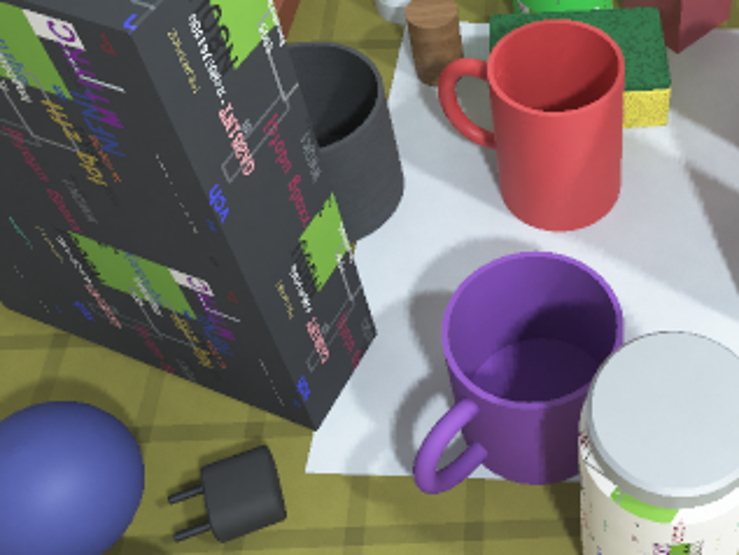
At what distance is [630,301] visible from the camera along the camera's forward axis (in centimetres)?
54.6

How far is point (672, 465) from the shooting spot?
0.347 meters

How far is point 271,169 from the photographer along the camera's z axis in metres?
0.415

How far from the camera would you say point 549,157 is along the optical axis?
20.79 inches

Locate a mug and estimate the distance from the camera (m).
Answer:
[523,355], 0.536 m

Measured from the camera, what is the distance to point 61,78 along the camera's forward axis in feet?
1.201

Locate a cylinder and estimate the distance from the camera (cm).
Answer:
(434, 36), 62.5 cm
